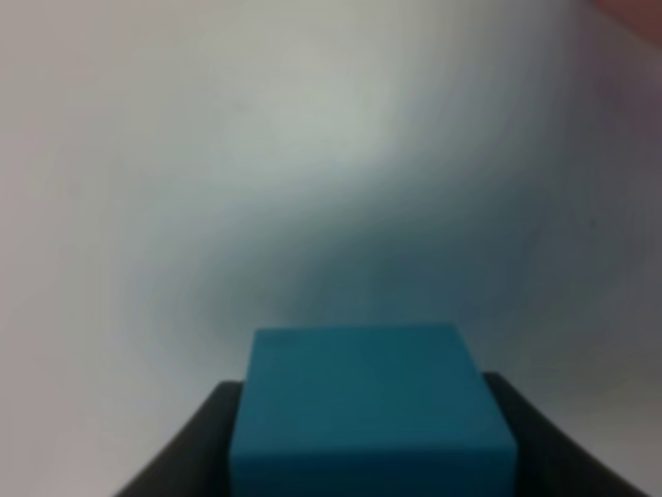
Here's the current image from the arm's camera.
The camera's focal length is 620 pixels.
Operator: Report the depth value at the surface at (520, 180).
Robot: 14.2cm
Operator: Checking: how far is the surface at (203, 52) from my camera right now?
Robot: 14.3cm
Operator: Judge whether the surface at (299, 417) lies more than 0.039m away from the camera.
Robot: yes
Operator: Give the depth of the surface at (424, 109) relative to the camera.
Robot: 14.0cm
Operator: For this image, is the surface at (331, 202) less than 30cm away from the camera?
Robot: yes
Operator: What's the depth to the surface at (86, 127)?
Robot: 15.1cm
